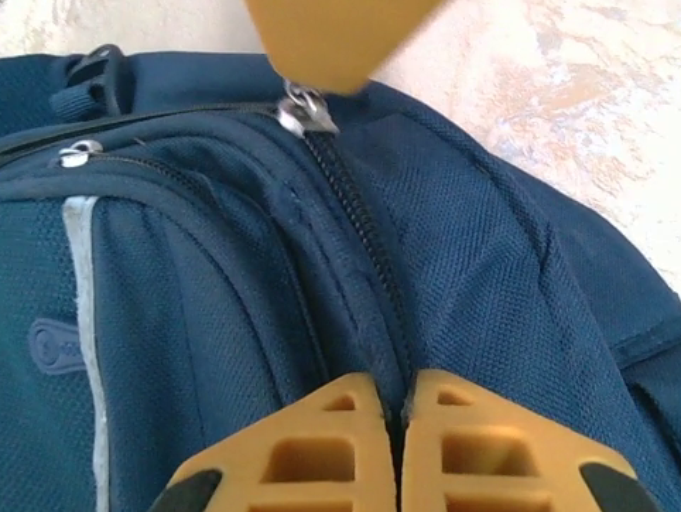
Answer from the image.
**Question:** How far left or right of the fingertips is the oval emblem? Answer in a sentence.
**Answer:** With respect to the gripper tips, the lateral displacement of the oval emblem is 3.1 inches left.

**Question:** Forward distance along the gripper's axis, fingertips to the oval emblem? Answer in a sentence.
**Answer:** Counting only the direction the gripper points, the oval emblem is ahead of the jaw tips by 1.1 inches.

